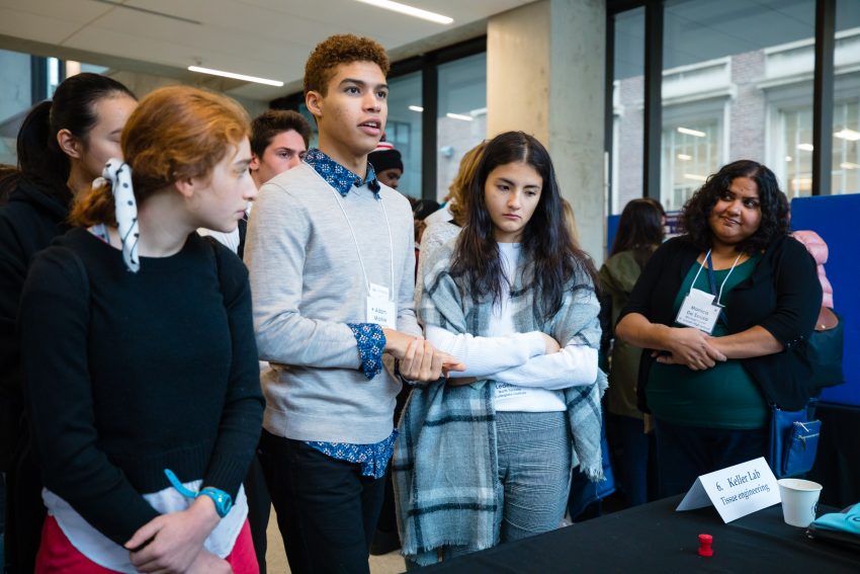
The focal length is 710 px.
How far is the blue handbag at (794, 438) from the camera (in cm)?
200.2
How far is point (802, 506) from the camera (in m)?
1.233
